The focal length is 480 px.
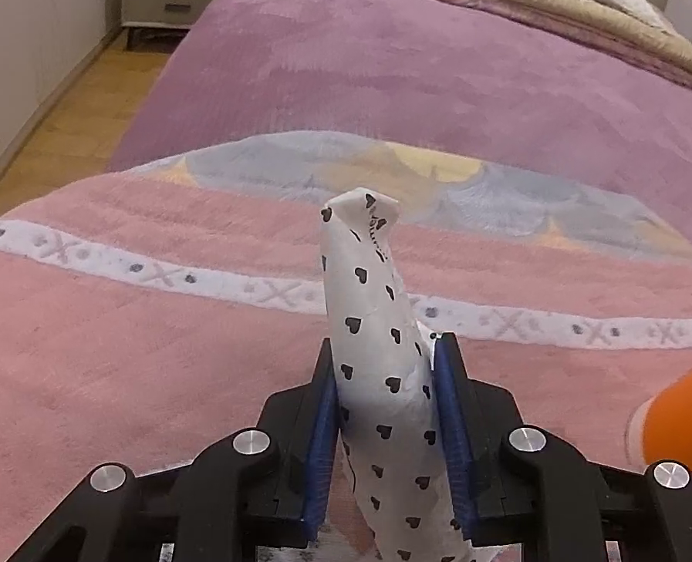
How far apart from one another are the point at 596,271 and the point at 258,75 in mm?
596

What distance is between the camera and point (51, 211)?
181 mm

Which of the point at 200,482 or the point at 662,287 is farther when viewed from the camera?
the point at 662,287

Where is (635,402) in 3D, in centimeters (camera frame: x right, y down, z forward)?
(12.6, 5.8, 17.9)

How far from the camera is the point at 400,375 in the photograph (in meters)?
0.103

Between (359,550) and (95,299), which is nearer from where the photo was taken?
(359,550)

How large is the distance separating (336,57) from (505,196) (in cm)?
60.5

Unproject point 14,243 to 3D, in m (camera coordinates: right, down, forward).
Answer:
(-0.142, -0.012, 0.167)

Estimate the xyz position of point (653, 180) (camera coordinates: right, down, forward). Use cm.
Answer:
(56.2, -17.5, 72.8)

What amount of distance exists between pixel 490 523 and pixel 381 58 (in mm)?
837

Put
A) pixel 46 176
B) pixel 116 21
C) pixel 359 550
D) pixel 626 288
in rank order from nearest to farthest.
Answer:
1. pixel 359 550
2. pixel 626 288
3. pixel 46 176
4. pixel 116 21

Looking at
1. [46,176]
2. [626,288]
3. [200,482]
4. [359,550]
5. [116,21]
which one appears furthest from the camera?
[116,21]

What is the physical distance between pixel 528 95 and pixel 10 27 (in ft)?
4.275

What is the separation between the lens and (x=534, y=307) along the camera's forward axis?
20.3 cm

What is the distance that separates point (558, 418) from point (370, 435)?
0.104 meters

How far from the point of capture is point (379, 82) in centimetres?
71.9

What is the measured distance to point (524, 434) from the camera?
0.075 m

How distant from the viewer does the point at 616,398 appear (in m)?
0.179

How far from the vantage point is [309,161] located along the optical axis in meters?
0.242

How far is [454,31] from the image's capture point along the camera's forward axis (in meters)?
0.974

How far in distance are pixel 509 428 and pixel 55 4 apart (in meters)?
1.620

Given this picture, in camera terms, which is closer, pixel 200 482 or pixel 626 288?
pixel 200 482

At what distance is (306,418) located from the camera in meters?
0.089
